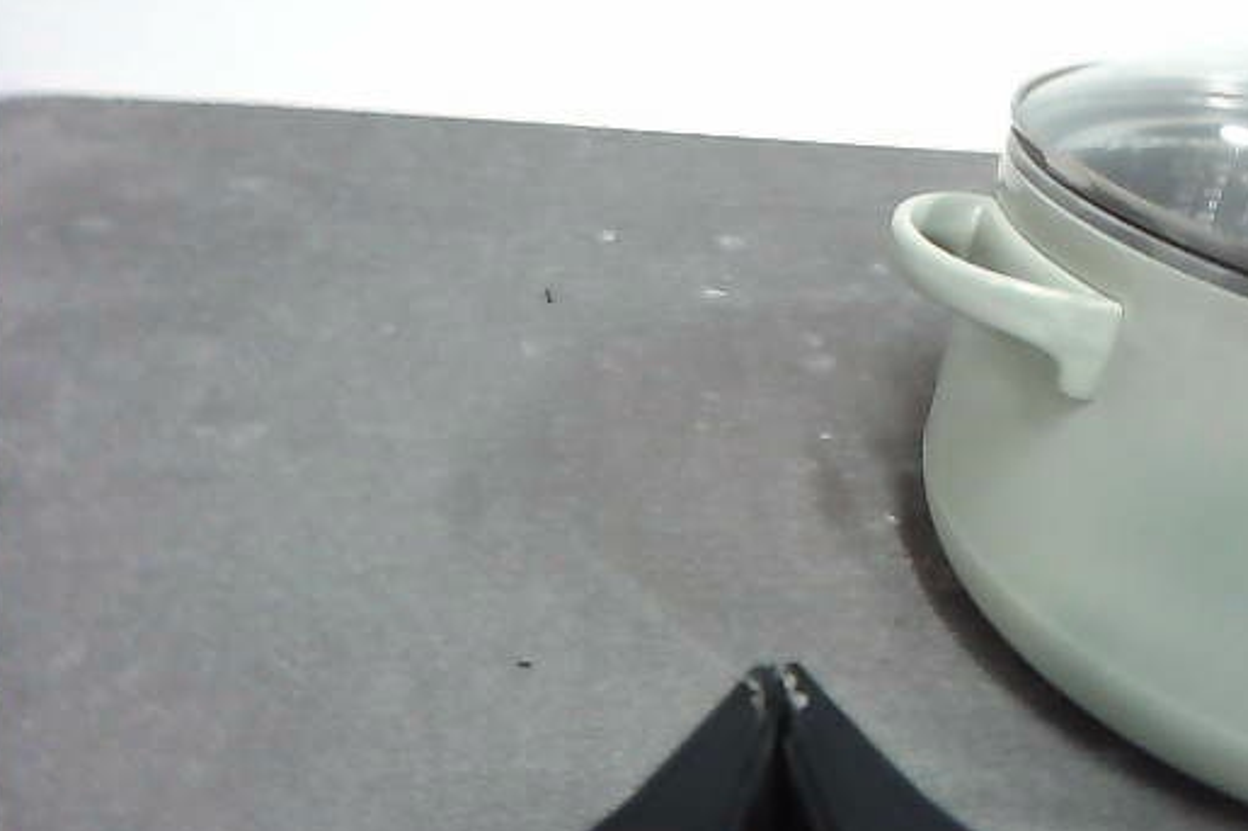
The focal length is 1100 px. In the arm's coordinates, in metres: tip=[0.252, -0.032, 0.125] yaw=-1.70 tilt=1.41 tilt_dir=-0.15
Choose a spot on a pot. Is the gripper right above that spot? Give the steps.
Pot: at (1229, 430)
Spot straight below the gripper: below the picture
Offset right in the picture ≈ 0.096 m
Offset up in the picture ≈ 0.102 m
Picture right, in the arm's axes = (cos(yaw), sin(yaw)) = (cos(-1.70), sin(-1.70)) = (-0.129, -0.992)
Picture up, in the arm's axes = (-sin(yaw), cos(yaw)) = (0.992, -0.129)
Move = offset right × picture right + offset up × picture up = 0.096 × (-0.129, -0.992) + 0.102 × (0.992, -0.129) = (0.089, -0.108) m
Target = tip + move = (0.252, -0.032) + (0.089, -0.108) = (0.341, -0.140) m
Length of the move = √(0.089² + (-0.108)²) = 0.140 m
Lined up (within 0.02 m)? 0.140 ≥ 0.02, so no
